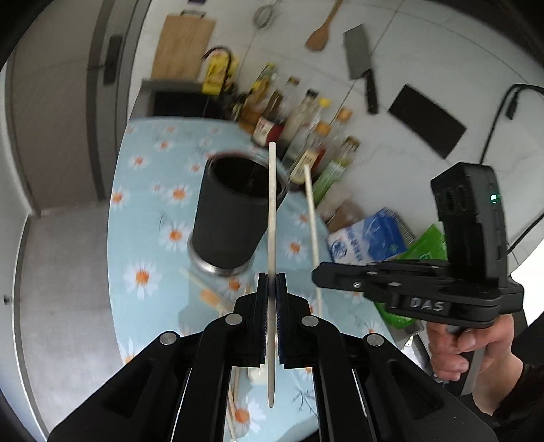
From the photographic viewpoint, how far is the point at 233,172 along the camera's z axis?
29.4 cm

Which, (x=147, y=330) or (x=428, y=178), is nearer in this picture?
(x=147, y=330)

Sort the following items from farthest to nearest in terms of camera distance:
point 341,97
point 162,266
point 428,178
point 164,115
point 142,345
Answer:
point 164,115, point 341,97, point 428,178, point 162,266, point 142,345

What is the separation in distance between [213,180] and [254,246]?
13.2cm

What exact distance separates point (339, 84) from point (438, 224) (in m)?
0.446

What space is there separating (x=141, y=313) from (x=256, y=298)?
0.792 ft

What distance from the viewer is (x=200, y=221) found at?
0.268 metres

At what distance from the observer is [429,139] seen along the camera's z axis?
31.1cm

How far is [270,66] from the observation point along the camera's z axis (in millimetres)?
628

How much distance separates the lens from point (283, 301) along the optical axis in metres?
0.092

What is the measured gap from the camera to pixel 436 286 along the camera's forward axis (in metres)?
0.101

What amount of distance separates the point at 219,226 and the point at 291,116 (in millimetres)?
460

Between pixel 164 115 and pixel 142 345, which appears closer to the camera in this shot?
pixel 142 345

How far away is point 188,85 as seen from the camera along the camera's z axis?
0.852 m

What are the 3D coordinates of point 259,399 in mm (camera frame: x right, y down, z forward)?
(-19, 237, 217)

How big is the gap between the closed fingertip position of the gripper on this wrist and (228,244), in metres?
0.156

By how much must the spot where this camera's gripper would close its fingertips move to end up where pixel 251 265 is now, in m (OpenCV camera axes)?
(-0.039, 0.031, 0.233)

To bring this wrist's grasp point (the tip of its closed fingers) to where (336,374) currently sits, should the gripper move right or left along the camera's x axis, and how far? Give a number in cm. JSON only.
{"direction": "right", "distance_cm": 2.0}

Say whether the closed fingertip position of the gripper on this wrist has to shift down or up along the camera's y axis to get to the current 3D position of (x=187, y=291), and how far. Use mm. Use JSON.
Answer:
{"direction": "down", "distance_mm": 62}

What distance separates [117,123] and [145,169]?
34.10 inches

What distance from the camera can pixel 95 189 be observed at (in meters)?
1.071

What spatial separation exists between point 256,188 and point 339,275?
20.0 cm

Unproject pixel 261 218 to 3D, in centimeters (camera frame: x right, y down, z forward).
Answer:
(-1.4, -1.1, 25.2)

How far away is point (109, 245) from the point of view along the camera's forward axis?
0.888 feet

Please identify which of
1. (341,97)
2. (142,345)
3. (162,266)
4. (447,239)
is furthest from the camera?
(341,97)

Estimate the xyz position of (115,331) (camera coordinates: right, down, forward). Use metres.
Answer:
(-0.215, 0.142, 0.199)

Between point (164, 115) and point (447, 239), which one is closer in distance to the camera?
point (447, 239)
